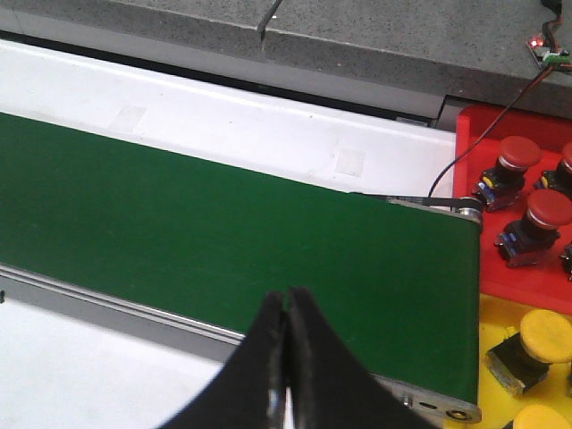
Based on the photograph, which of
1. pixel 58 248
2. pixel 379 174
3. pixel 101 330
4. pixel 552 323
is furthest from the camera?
pixel 379 174

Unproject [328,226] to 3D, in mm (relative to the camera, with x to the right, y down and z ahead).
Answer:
(33, 18, 365)

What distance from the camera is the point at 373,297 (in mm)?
326

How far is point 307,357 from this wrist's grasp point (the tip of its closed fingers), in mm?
37

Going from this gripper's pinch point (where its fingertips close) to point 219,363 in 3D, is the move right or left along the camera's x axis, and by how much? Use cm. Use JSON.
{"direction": "left", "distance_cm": 5.8}

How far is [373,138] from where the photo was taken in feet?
1.75

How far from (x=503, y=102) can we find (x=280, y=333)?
18.91 inches

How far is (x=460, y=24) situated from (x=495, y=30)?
0.130 ft

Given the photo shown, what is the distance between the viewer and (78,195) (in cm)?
38.2

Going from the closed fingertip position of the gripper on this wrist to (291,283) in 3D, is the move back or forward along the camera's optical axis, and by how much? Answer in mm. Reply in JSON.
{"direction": "forward", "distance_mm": 215}

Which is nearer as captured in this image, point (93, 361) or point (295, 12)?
point (93, 361)

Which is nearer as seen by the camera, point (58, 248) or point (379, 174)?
point (58, 248)

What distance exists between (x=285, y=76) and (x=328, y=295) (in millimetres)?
337

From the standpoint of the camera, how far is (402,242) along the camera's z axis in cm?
35.6

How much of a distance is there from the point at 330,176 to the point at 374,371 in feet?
0.81

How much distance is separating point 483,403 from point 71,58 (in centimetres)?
65.6

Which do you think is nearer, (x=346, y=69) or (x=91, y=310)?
(x=91, y=310)

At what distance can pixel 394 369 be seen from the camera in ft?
0.96

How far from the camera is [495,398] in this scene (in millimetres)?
347

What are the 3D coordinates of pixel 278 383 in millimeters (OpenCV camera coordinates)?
(-2, 31, 75)

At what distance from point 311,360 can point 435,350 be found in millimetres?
252

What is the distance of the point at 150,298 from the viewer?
0.32 m

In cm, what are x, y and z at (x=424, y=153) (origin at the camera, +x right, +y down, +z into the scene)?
(16.0, -6.1, 51.9)

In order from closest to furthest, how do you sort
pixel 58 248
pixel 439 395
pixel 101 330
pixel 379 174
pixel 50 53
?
1. pixel 439 395
2. pixel 58 248
3. pixel 101 330
4. pixel 379 174
5. pixel 50 53

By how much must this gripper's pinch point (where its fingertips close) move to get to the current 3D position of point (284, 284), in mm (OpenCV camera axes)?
(-4, 29, 215)

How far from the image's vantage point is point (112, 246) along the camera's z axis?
0.35 meters

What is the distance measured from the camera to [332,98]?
0.57 metres
